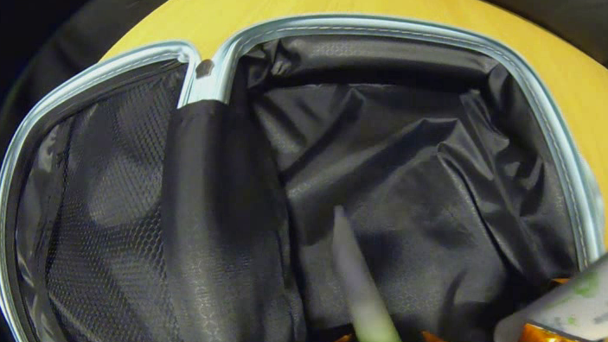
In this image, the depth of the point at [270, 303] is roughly 115 mm.
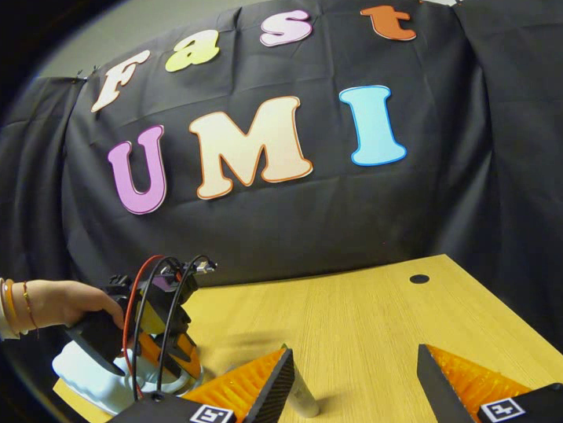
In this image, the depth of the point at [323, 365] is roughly 370 mm.
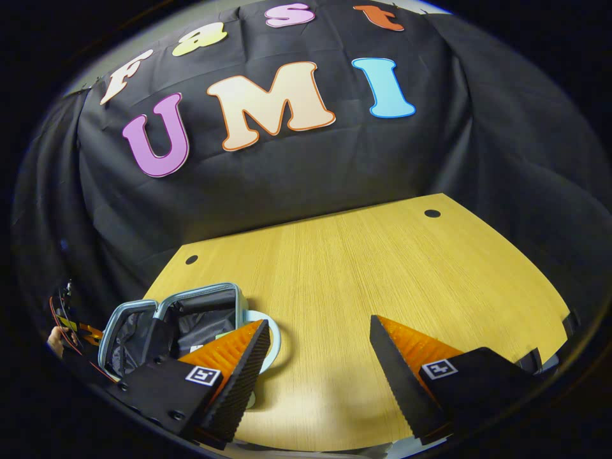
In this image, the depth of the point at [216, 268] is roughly 592 mm.
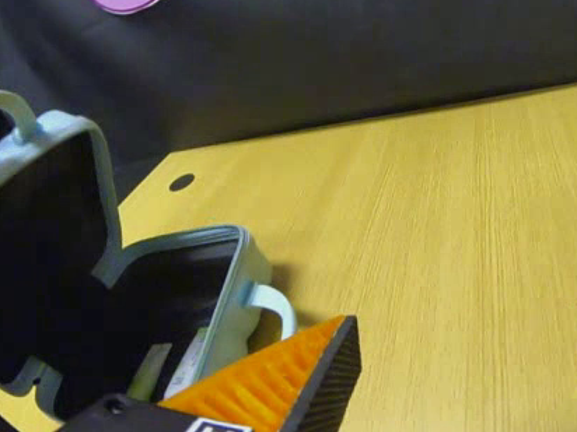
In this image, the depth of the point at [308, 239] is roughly 567 mm.
